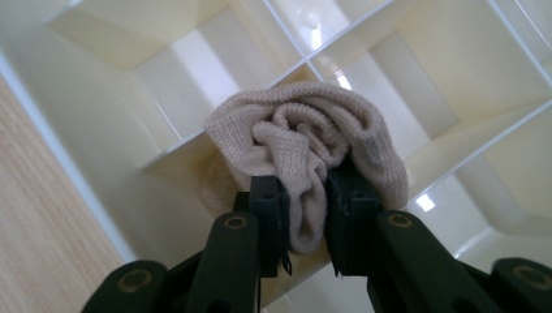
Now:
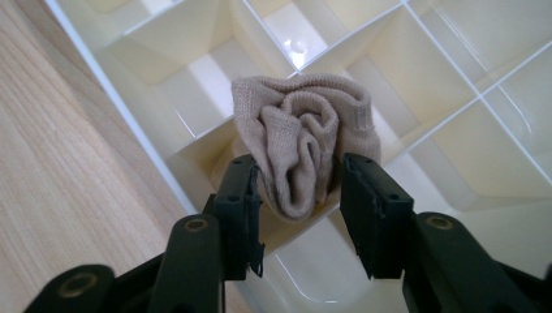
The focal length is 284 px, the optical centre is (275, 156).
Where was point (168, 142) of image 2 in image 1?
[148, 141]
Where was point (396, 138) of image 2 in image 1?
[427, 140]
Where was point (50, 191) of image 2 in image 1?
[13, 195]
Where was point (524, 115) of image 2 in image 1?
out of view
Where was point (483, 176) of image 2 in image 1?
[540, 194]
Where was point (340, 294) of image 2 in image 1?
out of view
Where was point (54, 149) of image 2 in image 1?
[16, 145]
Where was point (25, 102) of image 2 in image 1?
out of view
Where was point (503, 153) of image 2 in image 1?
out of view
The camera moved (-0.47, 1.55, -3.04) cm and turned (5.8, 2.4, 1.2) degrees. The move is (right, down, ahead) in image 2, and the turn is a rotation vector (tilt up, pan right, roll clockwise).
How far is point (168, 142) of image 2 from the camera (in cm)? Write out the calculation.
In image 1: (148, 141)
Lens distortion: small
With the camera's turn undone = (148, 141) rotated by (-5.8, -2.4, -1.2) degrees = (133, 173)
Parallax in x = 133 - 168 = -35 px
Pixels from centre = 133 - 275 = -142 px
Depth = (focal length * move right - pixels from centre * move ahead) / parallax = (284 * (-0.47) - (-142) * (-3.04)) / (-35) = (-133.48 - 431.68) / (-35) = -565.16 / (-35) = 16.1 cm
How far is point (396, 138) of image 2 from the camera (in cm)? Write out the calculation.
In image 1: (427, 140)
Lens distortion: small
With the camera's turn undone = (427, 140) rotated by (-5.8, -2.4, -1.2) degrees = (412, 166)
Parallax in y = 166 - 138 = 28 px
Pixels from centre = 166 - 156 = 10 px
Depth = (focal length * move down - pixels from centre * move ahead) / parallax = (284 * 1.55 - 10 * (-3.04)) / 28 = (440.2 - (-30.4)) / 28 = 470.6 / 28 = 16.8 cm
